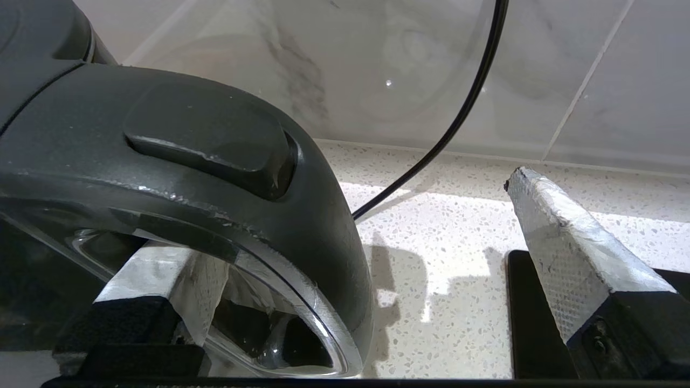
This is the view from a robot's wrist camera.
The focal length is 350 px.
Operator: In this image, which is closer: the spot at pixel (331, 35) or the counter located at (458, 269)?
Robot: The spot at pixel (331, 35) is nearer.
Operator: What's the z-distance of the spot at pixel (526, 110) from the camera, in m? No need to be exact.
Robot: Depth: 0.27 metres.
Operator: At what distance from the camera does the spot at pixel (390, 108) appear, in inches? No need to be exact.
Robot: Its depth is about 12 inches.
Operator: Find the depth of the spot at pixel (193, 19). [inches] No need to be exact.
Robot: It's 10 inches away.
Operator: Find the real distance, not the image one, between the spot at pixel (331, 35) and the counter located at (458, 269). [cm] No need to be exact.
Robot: It's about 21 centimetres.
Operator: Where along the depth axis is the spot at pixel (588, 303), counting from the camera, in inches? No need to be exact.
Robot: The depth is 3 inches.
